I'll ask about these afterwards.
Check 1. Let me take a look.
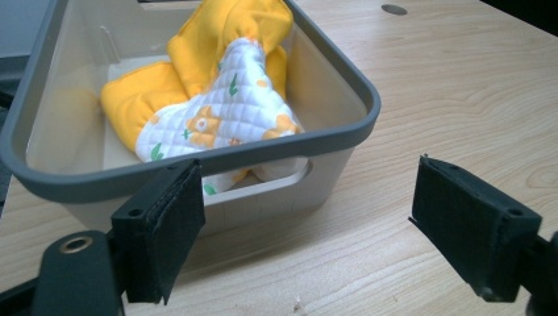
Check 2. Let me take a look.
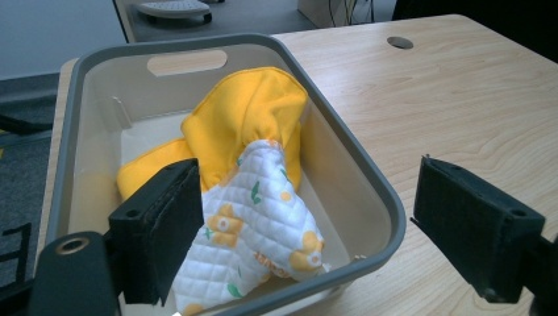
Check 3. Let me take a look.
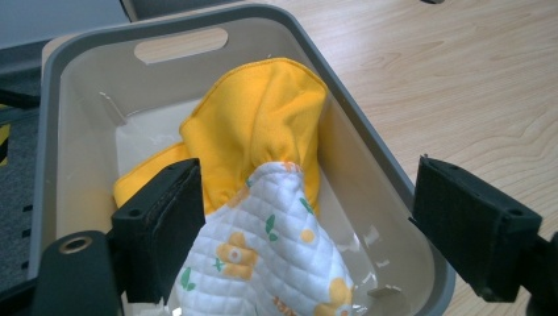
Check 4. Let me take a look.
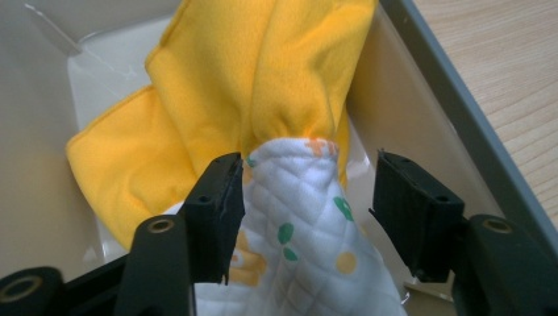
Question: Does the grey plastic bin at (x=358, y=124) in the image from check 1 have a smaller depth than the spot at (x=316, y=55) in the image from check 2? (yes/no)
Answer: yes

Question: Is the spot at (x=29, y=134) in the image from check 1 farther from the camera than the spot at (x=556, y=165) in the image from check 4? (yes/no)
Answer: no

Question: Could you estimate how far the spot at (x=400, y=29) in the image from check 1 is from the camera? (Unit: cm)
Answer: 47.2 cm

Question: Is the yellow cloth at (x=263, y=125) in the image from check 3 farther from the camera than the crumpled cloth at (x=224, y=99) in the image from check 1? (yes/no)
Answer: no

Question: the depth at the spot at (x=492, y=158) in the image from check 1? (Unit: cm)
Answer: 28.0 cm

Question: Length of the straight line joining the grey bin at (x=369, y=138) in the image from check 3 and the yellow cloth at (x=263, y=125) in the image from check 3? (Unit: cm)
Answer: 6.9 cm

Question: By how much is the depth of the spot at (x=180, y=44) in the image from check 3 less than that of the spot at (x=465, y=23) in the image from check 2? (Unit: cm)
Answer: 26.7 cm

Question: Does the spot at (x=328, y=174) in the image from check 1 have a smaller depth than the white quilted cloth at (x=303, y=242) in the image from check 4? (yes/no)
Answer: no

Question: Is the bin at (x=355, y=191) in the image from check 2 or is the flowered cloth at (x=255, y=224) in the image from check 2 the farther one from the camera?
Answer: the bin

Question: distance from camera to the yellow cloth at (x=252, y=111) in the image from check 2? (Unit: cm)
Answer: 20.5 cm

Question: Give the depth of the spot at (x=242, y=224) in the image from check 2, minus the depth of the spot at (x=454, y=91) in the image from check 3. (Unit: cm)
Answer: -13.6 cm

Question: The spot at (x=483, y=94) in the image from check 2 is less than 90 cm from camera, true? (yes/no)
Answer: yes

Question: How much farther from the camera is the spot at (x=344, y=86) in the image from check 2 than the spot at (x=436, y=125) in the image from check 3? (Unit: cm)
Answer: 11.5 cm

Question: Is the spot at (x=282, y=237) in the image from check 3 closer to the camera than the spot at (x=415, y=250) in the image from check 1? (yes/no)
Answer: yes

